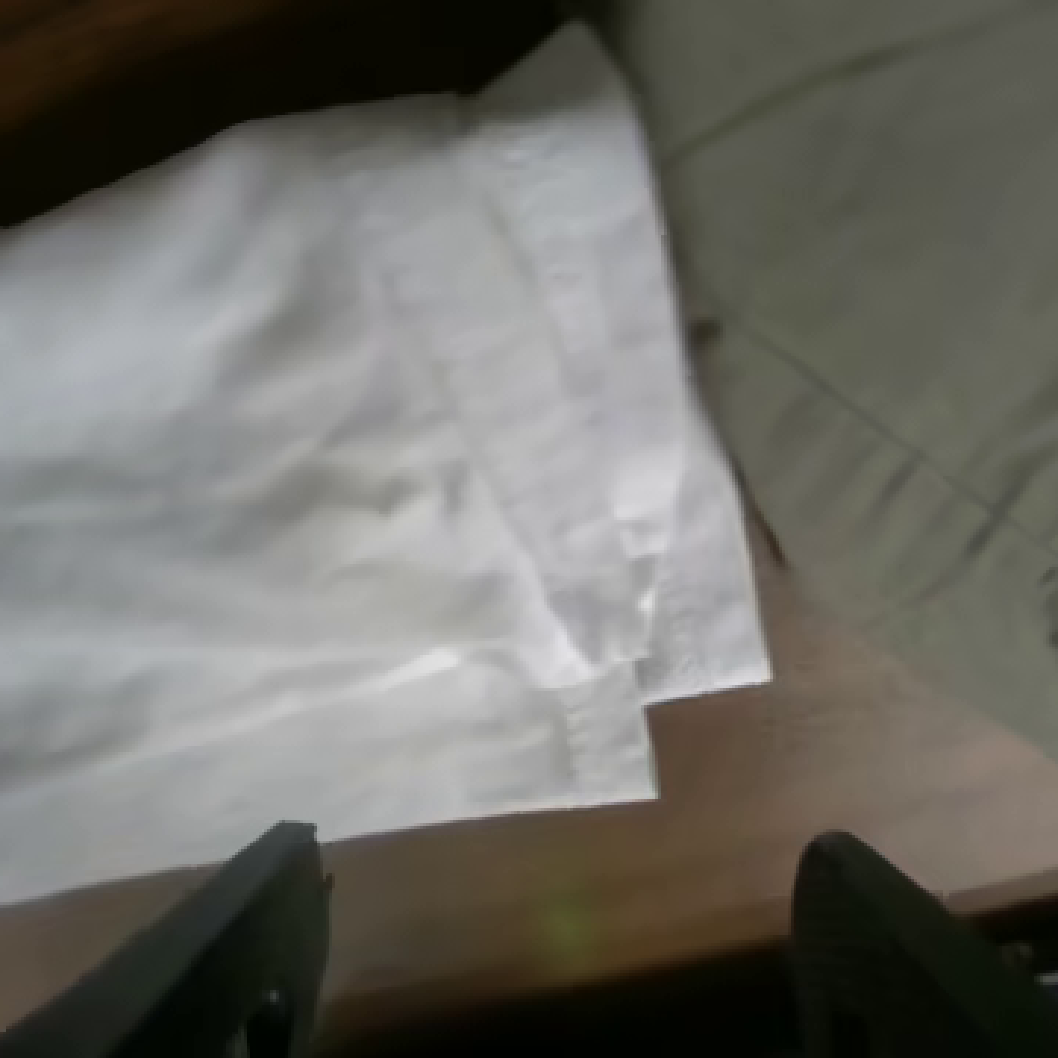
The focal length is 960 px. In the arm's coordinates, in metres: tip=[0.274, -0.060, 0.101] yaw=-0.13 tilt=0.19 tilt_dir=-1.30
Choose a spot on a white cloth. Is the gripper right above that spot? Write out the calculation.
White cloth: at (186, 527)
Where the gripper would land: (519, 384)
Offset right in the picture ≈ -0.071 m
Offset up in the picture ≈ -0.031 m
Picture right, in the arm's axes = (cos(yaw), sin(yaw)) = (cos(-0.13), sin(-0.13)) = (0.992, -0.130)
Picture up, in the arm's axes = (-sin(yaw), cos(yaw)) = (0.130, 0.992)
Move = offset right * picture right + offset up * picture up = -0.071 * (0.992, -0.130) + (-0.031) * (0.130, 0.992) = (-0.074, -0.022) m
Goal = tip + move = (0.274, -0.060) + (-0.074, -0.022) = (0.200, -0.082) m
Distance to move = sqrt((-0.074)^2 + (-0.022)^2) = 0.077 m
Lined up (within 0.02 m)? 0.077 >= 0.02, so no
